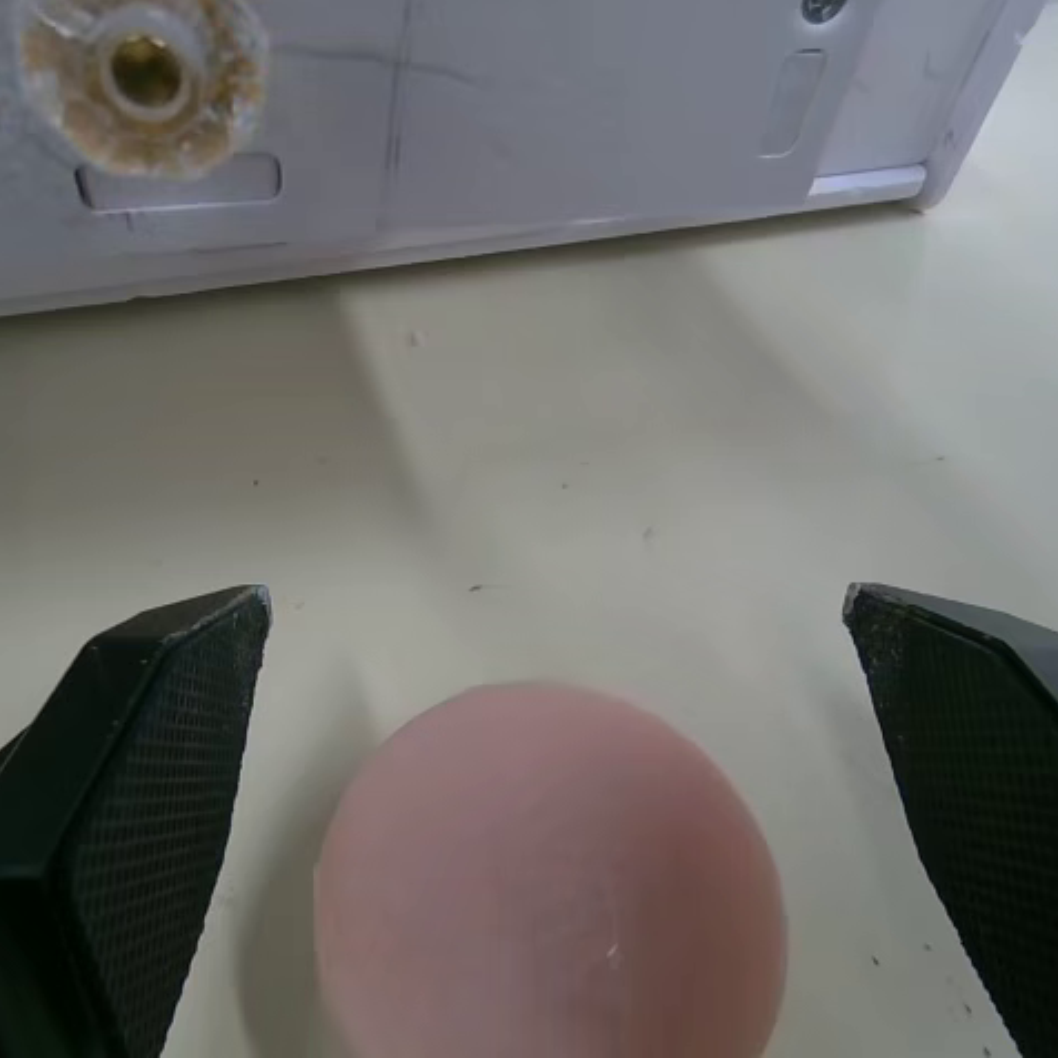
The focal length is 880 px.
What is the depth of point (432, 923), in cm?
9.4
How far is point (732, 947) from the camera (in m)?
0.093
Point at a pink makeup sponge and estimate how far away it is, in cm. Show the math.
Location: (550, 867)
Endpoints: (316, 870), (776, 870)
Size in pixels = 776 - 316 = 460 px
True size ~ 5.3 cm
Depth = focal length * true size / size in pixels = 880 * 5.3 / 460 = 10.1 cm
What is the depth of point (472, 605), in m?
0.143
